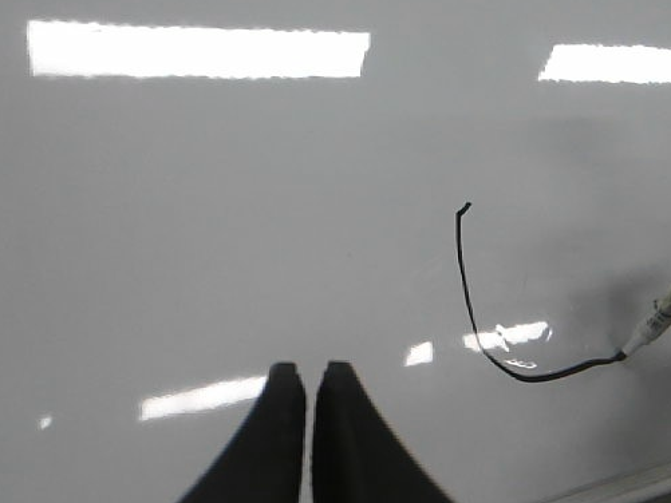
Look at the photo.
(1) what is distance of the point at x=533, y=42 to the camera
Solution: Its depth is about 48.5 cm.
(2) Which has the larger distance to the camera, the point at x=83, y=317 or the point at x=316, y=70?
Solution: It's the point at x=316, y=70.
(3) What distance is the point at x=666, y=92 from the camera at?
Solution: Approximately 54.2 cm.
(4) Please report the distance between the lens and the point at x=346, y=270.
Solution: Approximately 37.2 cm.
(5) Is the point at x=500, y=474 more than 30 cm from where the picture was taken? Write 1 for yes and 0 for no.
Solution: 1
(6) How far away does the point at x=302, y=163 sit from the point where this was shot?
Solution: The point at x=302, y=163 sits about 37.4 cm away.
